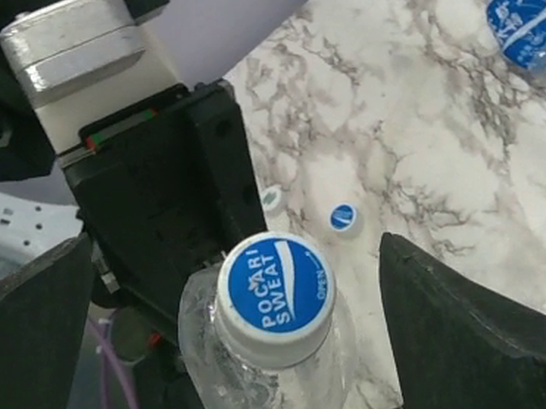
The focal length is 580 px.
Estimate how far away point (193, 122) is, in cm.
22.9
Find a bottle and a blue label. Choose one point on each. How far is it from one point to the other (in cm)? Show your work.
Bottle: pixel (267, 328), depth ≈ 13.5 cm
Blue label: pixel (275, 277), depth ≈ 14.0 cm
Offset in the image plane ≈ 1.1 cm
Depth offset = 14.0 − 13.5 = 0.5 cm
Total distance = √(offset in the image plane² + depth offset²) = √(1.1² + 0.5²) = 1.2 cm
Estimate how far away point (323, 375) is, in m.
0.160
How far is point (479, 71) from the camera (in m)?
0.540
